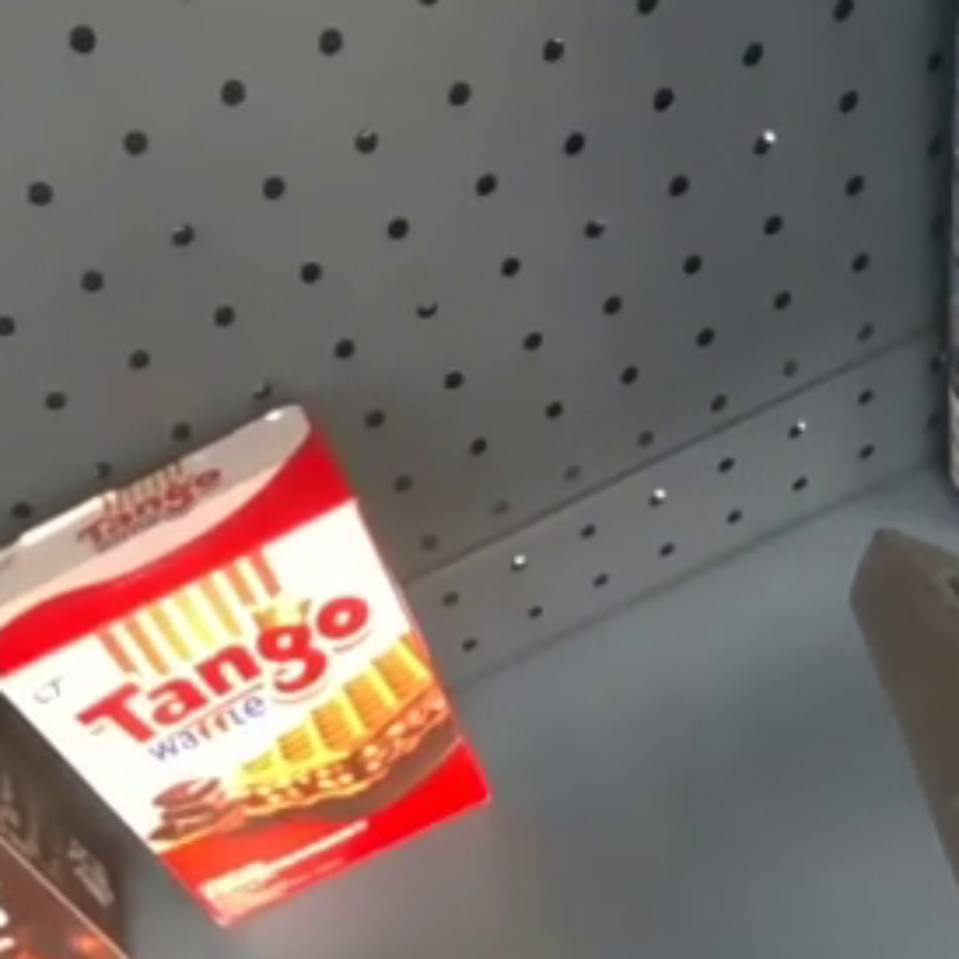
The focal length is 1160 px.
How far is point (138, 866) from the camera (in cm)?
40.2
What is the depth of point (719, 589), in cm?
39.1
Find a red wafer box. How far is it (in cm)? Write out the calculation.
Position in the image: (215, 666)
Endpoints: (63, 759), (400, 595)
Size in pixels = √((400 - 63)² + (759 - 595)²) = 375 px
Physical size ≈ 9.8 cm
Depth = focal length × physical size / size in pixels = 1160 × 9.8 / 375 = 30.3 cm
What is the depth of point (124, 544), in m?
0.292
